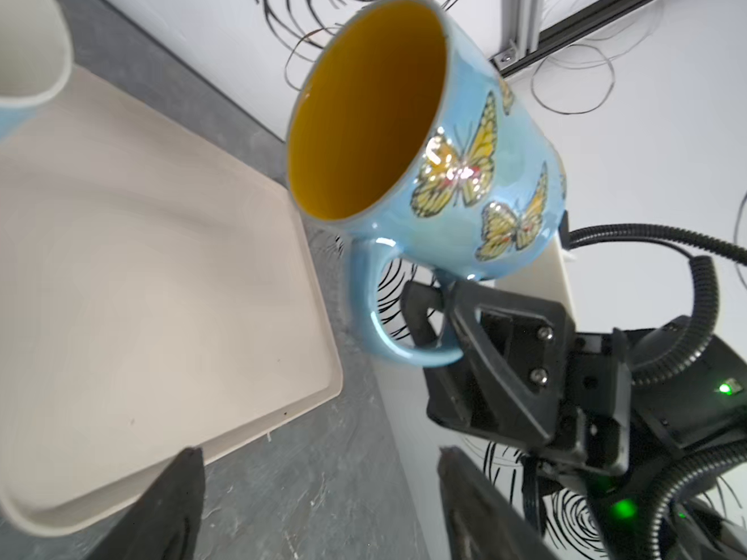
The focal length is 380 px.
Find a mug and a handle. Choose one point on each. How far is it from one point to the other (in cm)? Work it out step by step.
Mug: at (426, 165), depth ≈ 12.0 cm
Handle: at (369, 253), depth ≈ 13.9 cm
Offset in the image plane ≈ 3.0 cm
Depth offset = 13.9 - 12.0 = 1.9 cm
Total distance = √(offset in the image plane² + depth offset²) = √(3.0² + 1.9²) = 3.6 cm
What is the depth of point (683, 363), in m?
0.211
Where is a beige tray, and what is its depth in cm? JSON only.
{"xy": [158, 340], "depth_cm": 26.5}
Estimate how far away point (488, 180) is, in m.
0.138
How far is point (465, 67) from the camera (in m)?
0.122
